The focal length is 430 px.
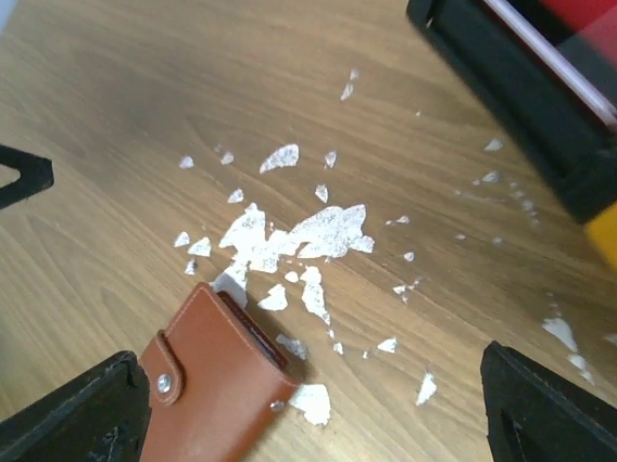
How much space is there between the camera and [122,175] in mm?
308

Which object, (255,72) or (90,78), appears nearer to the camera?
(255,72)

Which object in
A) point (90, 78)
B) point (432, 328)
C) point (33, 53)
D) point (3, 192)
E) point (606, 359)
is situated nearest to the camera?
point (606, 359)

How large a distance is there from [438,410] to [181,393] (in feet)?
0.42

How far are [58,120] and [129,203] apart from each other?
0.441 feet

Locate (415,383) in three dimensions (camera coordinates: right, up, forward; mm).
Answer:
(47, -67, 186)

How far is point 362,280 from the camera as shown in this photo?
207 millimetres

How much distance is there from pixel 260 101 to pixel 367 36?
7.4cm

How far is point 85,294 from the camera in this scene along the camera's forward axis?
0.30 metres

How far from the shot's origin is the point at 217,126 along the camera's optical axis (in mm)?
273

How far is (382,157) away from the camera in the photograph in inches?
8.46

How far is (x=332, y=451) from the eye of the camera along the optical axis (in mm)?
197

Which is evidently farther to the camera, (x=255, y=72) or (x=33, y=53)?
(x=33, y=53)

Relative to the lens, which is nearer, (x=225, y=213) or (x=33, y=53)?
(x=225, y=213)

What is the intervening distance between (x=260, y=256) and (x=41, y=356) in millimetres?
198

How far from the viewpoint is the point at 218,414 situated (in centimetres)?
20.9

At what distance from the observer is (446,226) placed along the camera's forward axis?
19.3cm

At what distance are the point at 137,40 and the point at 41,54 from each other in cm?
13.8

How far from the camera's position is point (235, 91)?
0.27 metres

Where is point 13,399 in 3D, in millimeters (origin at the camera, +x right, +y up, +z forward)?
(-218, -125, 315)

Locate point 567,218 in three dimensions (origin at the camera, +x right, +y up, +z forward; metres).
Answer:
(0.106, 0.005, 0.171)

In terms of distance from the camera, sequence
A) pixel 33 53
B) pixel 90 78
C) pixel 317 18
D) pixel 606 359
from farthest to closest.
pixel 33 53 → pixel 90 78 → pixel 317 18 → pixel 606 359

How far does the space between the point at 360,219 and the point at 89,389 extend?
158 mm
